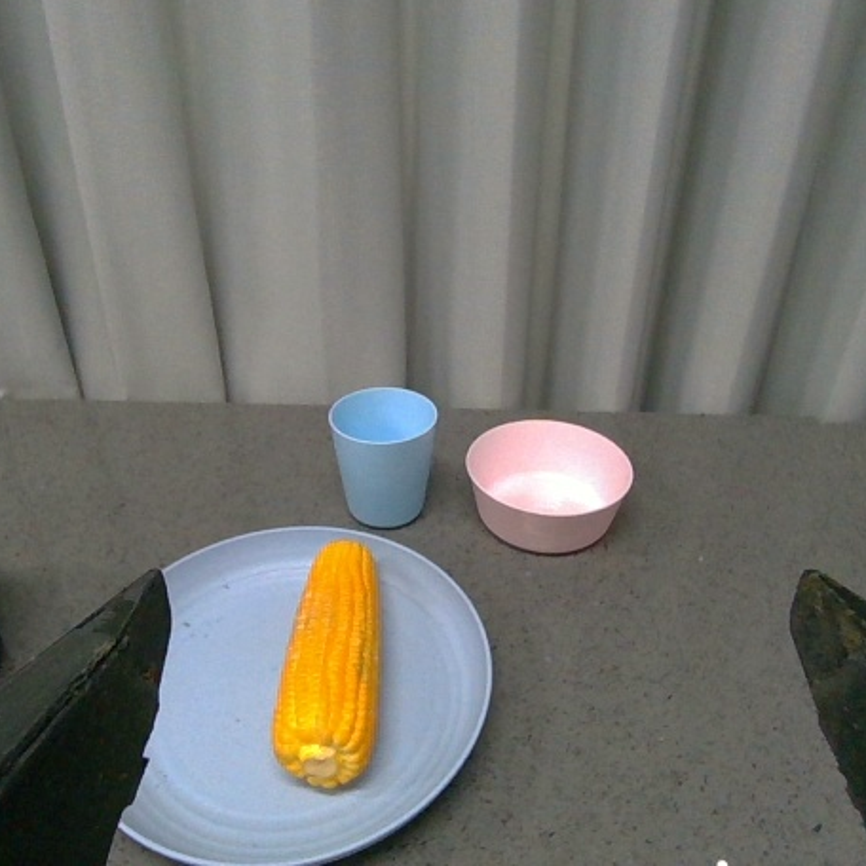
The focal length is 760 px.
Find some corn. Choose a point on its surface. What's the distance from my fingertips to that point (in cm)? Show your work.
Where the fingertips would meet: at (462, 589), depth ≈ 10.0 cm
Corn: at (323, 724), depth ≈ 35.6 cm
Ahead = object depth − fingertip depth = 35.6 − 10.0 = 25.6 cm
Right of the fingertips ≈ -4.5 cm
Down from the fingertips ≈ 12.2 cm
Total distance = √(ahead² + right² + down²) = √(25.6² + (-4.5)² + 12.2²) = 28.7 cm
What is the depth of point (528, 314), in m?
0.693
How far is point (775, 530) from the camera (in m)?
0.552
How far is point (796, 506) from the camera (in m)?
0.580
